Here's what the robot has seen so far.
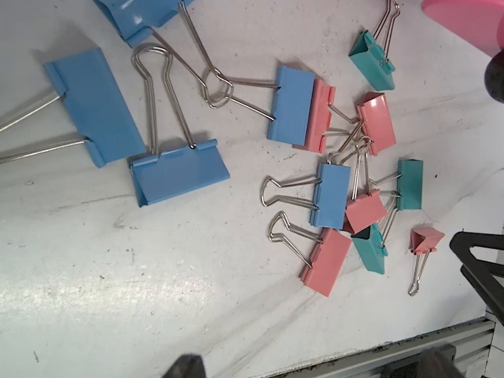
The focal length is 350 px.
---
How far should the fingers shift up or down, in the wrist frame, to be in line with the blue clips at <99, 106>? Just 3.5 cm up.
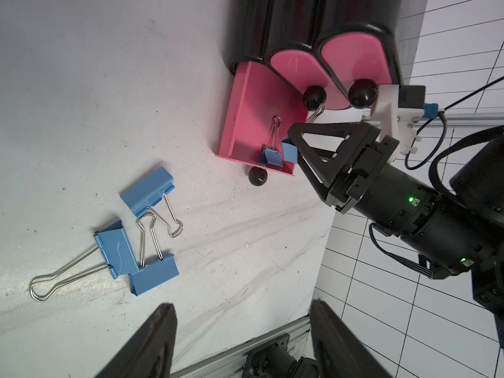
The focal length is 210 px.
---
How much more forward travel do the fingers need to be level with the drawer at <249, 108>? Approx. 27.5 cm.
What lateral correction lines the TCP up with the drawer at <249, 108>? Roughly 2.2 cm to the right for the drawer at <249, 108>.
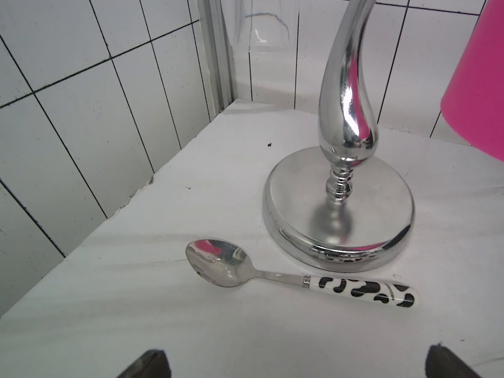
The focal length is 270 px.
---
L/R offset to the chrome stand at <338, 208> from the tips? Around 5.1 cm to the right.
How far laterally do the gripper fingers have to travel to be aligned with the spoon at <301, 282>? Approximately 1.2 cm to the right.
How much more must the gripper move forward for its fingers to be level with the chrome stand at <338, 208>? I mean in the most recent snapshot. It's 17.2 cm.
